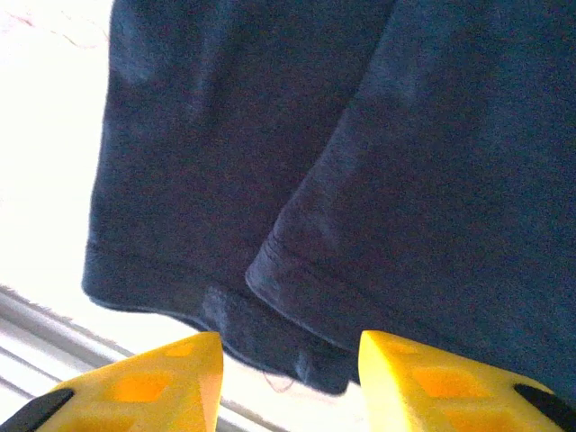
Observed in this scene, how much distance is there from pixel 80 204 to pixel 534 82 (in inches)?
7.52

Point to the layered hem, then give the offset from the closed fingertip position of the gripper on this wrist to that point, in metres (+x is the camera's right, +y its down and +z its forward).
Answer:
(297, 297), offset (0.004, -0.003, 0.049)

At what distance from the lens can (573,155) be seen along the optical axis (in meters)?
0.10

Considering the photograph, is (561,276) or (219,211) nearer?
(561,276)

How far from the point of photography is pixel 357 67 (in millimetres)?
112

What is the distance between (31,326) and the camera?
0.21 meters

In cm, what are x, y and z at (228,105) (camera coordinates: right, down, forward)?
(-2.0, -4.1, 13.0)

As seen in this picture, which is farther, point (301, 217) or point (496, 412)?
point (301, 217)

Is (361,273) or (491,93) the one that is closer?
(491,93)

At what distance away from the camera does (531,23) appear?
0.10 metres

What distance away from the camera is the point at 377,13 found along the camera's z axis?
108 millimetres

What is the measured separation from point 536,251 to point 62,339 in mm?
240

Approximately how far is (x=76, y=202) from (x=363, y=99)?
0.15 metres

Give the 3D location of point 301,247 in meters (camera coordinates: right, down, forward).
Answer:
(0.007, 0.011, 0.136)

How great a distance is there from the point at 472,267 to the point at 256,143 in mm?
87

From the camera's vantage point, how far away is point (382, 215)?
4.85 inches

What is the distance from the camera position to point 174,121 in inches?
5.43

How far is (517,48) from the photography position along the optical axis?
0.329 feet
